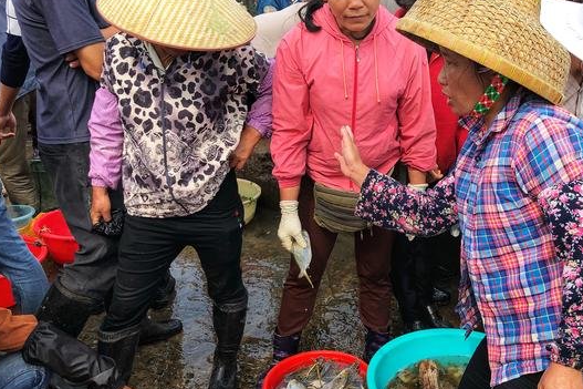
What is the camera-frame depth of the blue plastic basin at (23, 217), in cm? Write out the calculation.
Edge pixels: (8, 211), (36, 211)
Actual size parallel to the image plane ≈ 22.0 cm
Apparent size = 36 − 8 = 28 px
Focal length ≈ 580 px
Depth = focal length × actual size ÷ apparent size = 580 × 22.0 ÷ 28 = 455.7 cm
